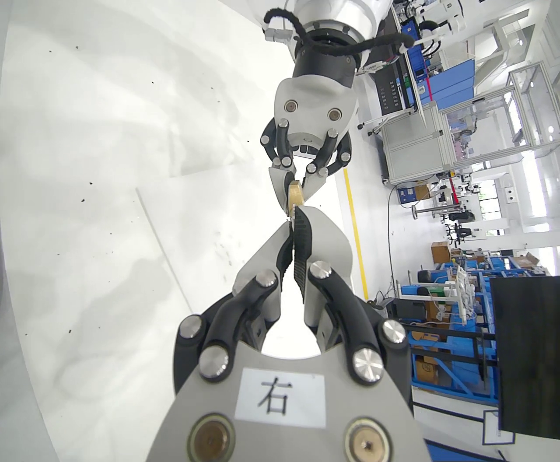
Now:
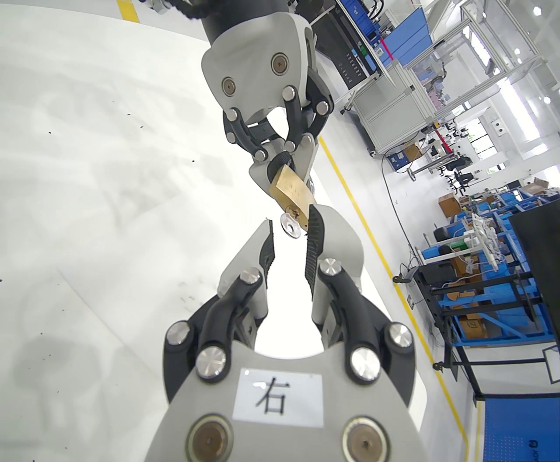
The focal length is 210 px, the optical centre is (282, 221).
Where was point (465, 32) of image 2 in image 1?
[506, 97]
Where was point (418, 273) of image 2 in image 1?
[391, 304]
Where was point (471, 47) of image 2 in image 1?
[507, 113]
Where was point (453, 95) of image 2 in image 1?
[477, 151]
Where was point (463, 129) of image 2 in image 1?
[476, 186]
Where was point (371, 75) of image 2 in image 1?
[407, 108]
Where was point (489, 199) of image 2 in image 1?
[479, 259]
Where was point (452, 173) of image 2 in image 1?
[453, 224]
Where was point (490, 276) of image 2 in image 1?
[457, 328]
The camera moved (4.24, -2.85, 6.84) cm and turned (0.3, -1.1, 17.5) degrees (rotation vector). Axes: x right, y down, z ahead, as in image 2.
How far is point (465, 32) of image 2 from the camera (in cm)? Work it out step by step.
Match in image 1: (506, 97)
Lens distortion: too large to triangulate
Depth ≈ 230.3 cm
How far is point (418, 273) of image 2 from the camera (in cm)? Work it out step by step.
Match in image 1: (391, 304)
Lens distortion: small
Without the rotation = (391, 304) rotated by (-0.3, 1.1, -17.5) degrees = (417, 268)
Parallax in y = 268 − 273 = -5 px, too small to triangulate
Depth ≈ 203.7 cm
